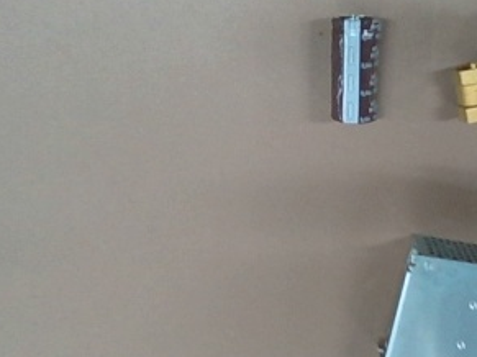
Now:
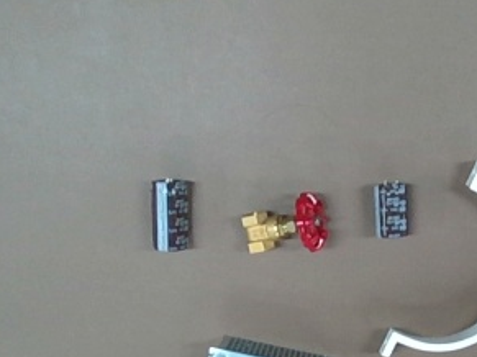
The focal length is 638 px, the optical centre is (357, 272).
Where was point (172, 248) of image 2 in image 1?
[364, 118]
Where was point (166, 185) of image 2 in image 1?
[358, 25]
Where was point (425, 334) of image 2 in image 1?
out of view
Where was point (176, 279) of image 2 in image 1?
[357, 160]
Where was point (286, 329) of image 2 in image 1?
out of view
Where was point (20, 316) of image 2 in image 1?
[141, 219]
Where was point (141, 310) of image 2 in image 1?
[305, 204]
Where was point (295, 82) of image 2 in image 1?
out of view
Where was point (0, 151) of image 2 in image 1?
out of view
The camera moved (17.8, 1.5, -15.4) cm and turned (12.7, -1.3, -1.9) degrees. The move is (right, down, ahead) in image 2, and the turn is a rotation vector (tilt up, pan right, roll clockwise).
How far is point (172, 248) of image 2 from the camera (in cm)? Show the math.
Match in image 1: (364, 118)
Lens distortion: small
Corrected for the turn = (364, 118) rotated by (-12.7, 1.3, 1.9) degrees = (381, 263)
Shift in x = 381 − 172 = 209 px
Pixels from centre = 381 − 357 = 24 px
Depth = (focal length × move right − pixels from centre × move ahead) / shift = (638 × 17.8 − 24 × (-15.4)) / 209 = (11356.4 − (-369.6)) / 209 = 11726 / 209 = 56.1 cm
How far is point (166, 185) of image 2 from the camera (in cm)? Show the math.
Match in image 1: (358, 25)
Lens distortion: small
Corrected for the turn = (358, 25) rotated by (-12.7, 1.3, 1.9) degrees = (378, 177)
Shift in x = 378 − 166 = 212 px
Pixels from centre = 378 − 357 = 21 px
Depth = (focal length × move right − pixels from centre × move ahead) / shift = (638 × 17.8 − 21 × (-15.4)) / 212 = (11356.4 − (-323.4)) / 212 = 11679.8 / 212 = 55.1 cm
